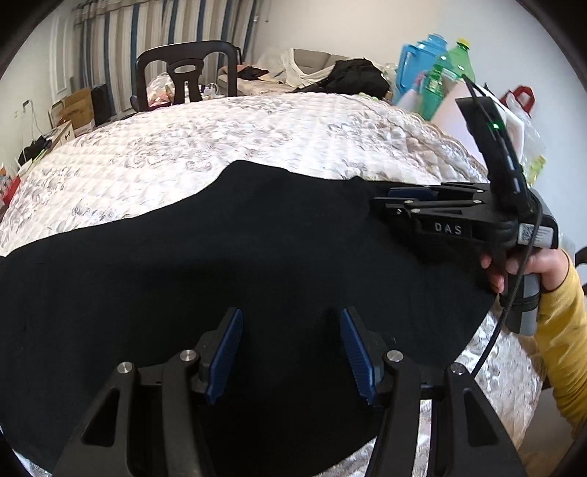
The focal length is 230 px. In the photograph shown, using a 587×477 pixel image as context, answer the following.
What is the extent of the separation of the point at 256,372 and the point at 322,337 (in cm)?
4.4

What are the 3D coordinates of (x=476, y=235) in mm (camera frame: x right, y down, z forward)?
(122, -11, 109)

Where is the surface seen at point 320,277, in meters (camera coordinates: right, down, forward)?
(0.021, 0.017, 0.148)

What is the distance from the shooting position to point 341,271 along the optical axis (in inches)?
6.10

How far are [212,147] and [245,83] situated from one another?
8.504 ft

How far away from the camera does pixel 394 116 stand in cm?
34.8

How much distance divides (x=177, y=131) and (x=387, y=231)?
13.04 inches

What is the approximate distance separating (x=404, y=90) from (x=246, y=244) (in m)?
0.699

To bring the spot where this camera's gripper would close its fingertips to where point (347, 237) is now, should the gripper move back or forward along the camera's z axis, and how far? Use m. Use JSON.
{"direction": "forward", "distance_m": 0.045}

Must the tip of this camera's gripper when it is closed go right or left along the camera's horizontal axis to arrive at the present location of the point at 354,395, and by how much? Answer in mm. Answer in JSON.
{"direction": "right", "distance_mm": 37}

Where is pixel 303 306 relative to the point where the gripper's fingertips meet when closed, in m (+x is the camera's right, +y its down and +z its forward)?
(0.009, -0.002, 0.004)

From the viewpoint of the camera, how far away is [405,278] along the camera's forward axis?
0.529 feet

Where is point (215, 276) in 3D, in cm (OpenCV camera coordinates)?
(-4.5, 1.5, 13.2)

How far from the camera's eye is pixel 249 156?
9.89 inches

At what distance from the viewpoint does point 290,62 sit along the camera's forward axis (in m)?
2.066

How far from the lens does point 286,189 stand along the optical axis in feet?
0.638

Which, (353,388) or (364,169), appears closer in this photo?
(353,388)

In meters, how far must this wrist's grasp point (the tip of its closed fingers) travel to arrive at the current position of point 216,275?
0.049

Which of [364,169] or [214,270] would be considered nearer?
[214,270]

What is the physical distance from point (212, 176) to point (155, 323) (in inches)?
6.35

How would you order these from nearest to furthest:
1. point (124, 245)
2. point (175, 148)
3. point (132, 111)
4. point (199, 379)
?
point (199, 379)
point (124, 245)
point (175, 148)
point (132, 111)

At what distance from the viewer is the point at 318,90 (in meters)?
1.409

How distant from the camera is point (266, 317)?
0.127 metres

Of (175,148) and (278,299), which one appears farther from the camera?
(175,148)

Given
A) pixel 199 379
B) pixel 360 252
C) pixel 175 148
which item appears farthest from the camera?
pixel 175 148

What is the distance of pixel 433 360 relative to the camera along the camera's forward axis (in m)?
0.120

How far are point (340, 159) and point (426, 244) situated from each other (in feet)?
0.537
